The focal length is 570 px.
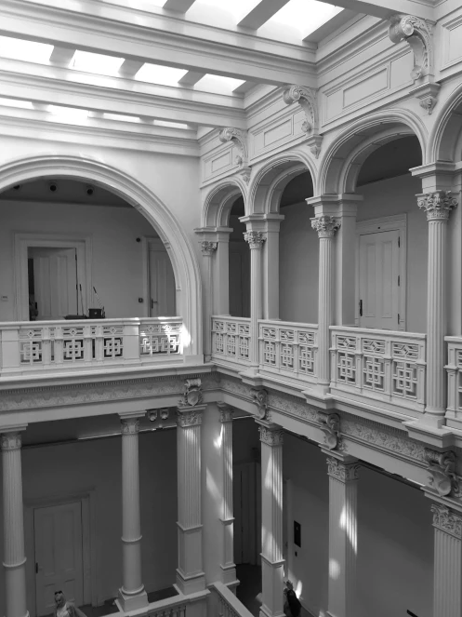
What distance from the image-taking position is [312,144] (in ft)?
25.6

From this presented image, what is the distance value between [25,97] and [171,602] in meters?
9.10

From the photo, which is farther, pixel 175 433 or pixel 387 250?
pixel 175 433

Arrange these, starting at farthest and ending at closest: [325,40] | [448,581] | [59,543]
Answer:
[59,543]
[325,40]
[448,581]

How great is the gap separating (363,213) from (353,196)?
136 inches

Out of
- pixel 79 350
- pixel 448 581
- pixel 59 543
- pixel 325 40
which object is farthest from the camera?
pixel 59 543

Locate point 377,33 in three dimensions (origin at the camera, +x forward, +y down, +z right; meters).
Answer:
(6.57, -3.15, 1.68)

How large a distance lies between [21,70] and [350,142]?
4.64m

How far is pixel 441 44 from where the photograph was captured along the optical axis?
584 centimetres

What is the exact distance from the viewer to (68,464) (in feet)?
41.5

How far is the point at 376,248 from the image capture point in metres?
10.8

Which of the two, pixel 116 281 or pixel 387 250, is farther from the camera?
pixel 116 281

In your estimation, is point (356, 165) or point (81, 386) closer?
point (356, 165)

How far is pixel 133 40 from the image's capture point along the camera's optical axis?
6.50 meters

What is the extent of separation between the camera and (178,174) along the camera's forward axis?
1110 cm

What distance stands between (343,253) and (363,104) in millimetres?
1920

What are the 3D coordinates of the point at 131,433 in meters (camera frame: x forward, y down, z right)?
(10.67, 2.33, -1.86)

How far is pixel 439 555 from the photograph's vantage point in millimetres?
6020

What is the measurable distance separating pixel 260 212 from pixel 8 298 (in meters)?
5.88

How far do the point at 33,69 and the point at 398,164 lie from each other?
5836 mm

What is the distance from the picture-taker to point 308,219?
41.7 feet

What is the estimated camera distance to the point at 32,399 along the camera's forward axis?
32.1 feet

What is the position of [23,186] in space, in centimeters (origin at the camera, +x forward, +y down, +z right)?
(1201, -255, -434)
